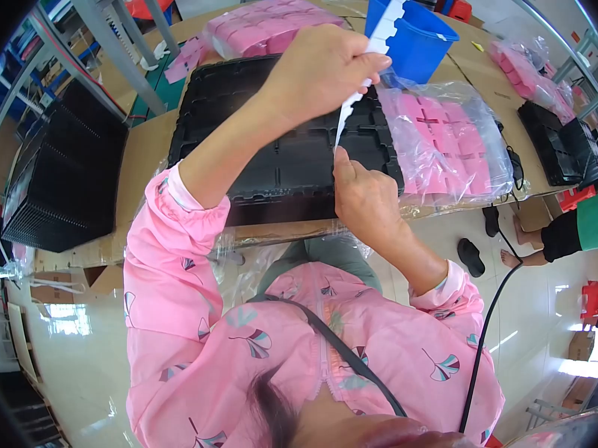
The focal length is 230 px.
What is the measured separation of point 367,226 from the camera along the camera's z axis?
0.228m

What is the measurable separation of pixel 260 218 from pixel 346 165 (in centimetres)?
24.1

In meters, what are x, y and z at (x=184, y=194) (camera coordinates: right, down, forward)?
(-0.095, -0.025, 0.171)

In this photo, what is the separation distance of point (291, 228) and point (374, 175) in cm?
23.4

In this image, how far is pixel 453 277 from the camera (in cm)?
25.0

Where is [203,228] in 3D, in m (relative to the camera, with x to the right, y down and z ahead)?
(-0.091, 0.004, 0.207)

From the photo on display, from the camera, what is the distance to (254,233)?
43.2cm

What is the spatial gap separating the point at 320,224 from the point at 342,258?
0.575 ft

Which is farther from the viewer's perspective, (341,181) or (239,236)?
(239,236)

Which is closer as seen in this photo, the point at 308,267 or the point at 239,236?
the point at 239,236

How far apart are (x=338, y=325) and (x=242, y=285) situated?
957 mm

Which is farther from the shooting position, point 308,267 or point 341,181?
point 308,267

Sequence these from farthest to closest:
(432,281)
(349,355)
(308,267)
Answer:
(308,267) → (432,281) → (349,355)

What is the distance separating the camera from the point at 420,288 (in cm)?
27.0

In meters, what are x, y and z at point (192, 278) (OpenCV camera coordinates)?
(-0.113, 0.057, 0.220)

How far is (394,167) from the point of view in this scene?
0.316 meters

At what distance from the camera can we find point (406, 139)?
0.401 meters

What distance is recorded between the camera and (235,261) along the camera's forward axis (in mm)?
1142

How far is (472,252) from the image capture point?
1.065 metres

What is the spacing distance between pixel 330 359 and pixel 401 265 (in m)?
0.132

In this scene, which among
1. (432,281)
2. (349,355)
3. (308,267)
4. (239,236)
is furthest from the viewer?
(308,267)

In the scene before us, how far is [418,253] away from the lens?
0.784 feet

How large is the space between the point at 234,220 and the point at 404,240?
1.042 ft
